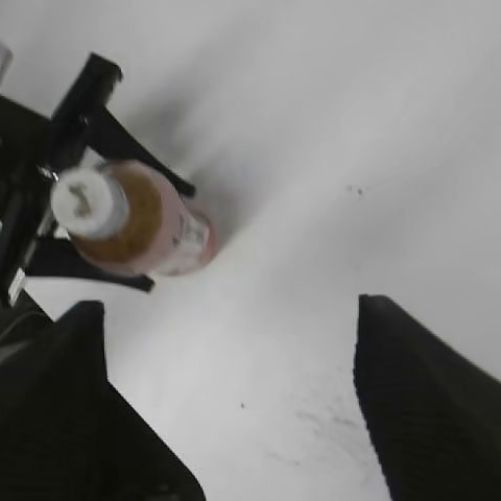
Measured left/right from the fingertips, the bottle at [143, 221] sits 4cm left.
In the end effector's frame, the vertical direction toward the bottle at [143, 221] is down.
